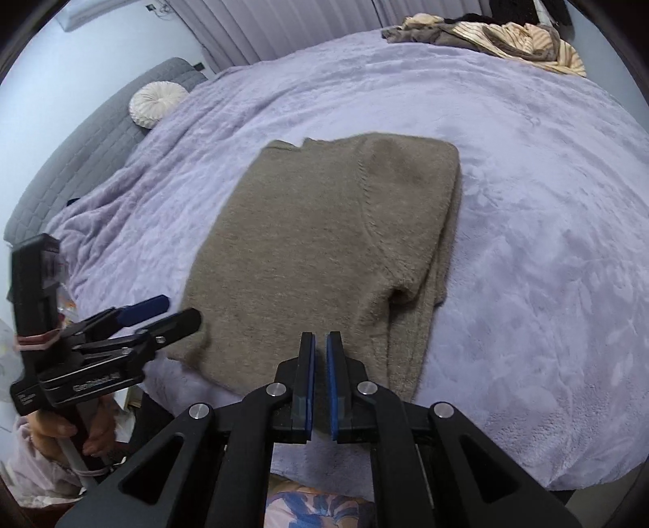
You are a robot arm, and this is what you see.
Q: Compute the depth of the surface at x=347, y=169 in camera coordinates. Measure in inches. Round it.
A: Approx. 7in
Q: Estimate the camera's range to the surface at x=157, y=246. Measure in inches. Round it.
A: Approx. 14in
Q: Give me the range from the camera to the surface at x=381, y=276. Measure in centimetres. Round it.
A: Approx. 13cm
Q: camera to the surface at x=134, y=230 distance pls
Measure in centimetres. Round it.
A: Approx. 49cm
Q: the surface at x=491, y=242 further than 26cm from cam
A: Nope
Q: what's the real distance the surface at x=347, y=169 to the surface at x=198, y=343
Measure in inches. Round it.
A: Approx. 7in
